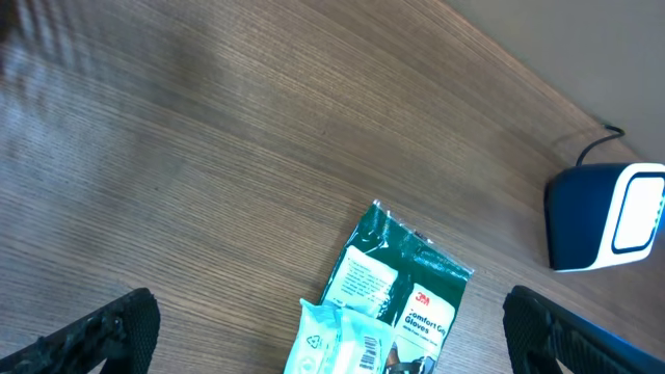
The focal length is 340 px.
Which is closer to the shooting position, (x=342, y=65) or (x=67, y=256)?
(x=67, y=256)

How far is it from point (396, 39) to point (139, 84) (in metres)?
0.241

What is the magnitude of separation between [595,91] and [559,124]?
0.058 m

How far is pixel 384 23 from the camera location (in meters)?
0.340

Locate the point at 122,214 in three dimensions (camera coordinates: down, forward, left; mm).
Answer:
(19, 235, 147)

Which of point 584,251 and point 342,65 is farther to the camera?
point 584,251

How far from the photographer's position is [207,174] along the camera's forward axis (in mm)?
259

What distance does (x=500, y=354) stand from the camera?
345mm

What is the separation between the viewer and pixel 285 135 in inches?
11.28

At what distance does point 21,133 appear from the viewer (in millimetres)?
219

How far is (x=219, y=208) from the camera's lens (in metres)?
0.260

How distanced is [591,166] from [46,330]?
48.1cm

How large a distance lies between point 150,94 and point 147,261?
0.404 ft

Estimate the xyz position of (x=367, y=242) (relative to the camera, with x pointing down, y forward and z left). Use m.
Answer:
(0.048, 0.296, -0.031)

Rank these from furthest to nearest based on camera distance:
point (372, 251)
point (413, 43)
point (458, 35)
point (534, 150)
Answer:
point (534, 150)
point (458, 35)
point (413, 43)
point (372, 251)

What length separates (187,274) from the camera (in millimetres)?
246

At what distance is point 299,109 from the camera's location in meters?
0.294
